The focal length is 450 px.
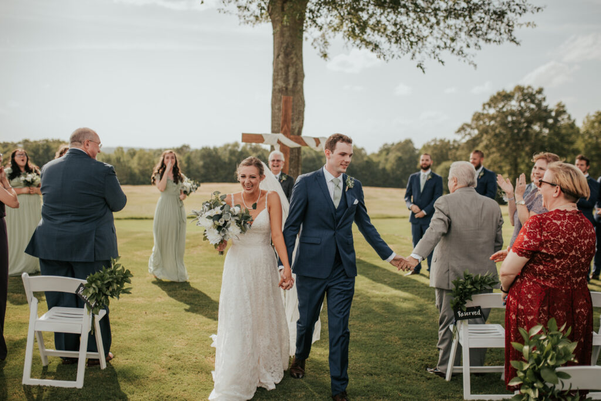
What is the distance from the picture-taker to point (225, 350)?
4.16 metres

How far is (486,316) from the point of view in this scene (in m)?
4.90

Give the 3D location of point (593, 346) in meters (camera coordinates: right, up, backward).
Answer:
(2.51, -1.25, -3.84)

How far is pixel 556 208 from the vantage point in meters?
3.23

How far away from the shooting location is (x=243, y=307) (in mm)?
4219

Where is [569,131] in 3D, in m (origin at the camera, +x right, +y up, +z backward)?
(28.35, 7.24, -47.25)

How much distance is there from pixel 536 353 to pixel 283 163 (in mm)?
6183

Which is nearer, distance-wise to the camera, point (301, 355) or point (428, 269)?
point (301, 355)

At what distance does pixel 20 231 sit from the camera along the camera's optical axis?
345 inches

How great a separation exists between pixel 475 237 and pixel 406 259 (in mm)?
714

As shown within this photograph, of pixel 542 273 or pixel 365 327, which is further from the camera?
pixel 365 327

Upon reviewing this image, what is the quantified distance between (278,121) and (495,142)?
41038 mm

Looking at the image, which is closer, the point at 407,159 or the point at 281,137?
the point at 281,137

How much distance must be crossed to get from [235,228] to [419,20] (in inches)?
412

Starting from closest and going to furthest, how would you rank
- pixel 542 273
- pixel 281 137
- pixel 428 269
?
pixel 542 273 < pixel 281 137 < pixel 428 269

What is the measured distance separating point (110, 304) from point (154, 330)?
1.40 m

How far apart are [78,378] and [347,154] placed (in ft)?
10.7

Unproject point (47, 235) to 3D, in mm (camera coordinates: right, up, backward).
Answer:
(-2585, -360, -4578)

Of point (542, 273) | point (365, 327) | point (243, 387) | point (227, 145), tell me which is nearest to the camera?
point (542, 273)

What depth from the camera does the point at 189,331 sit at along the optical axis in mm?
5871

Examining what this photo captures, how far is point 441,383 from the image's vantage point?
4.51 metres

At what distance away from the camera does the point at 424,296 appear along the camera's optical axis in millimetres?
7711

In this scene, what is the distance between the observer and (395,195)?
33.4 meters
